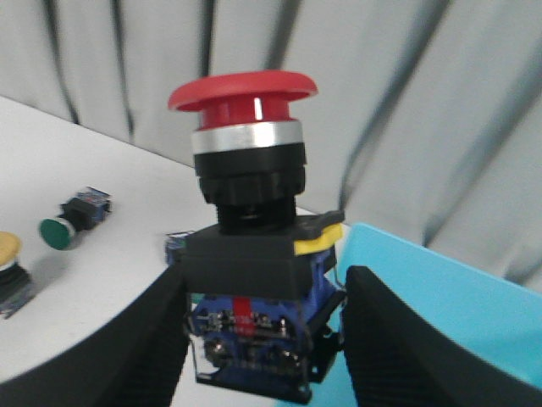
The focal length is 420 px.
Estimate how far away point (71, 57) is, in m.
0.54
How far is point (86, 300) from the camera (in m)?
0.42
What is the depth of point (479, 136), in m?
0.43
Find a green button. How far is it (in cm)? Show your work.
Position in the image: (55, 233)
Opposite edges: (42, 220), (67, 245)
Size in pixels = sqrt((67 - 42)^2 + (245 - 220)^2) = 35 px
Real size ≈ 3.6 cm
Distance from the camera = focal length * real size / size in pixels = 420 * 3.6 / 35 = 43.2 cm
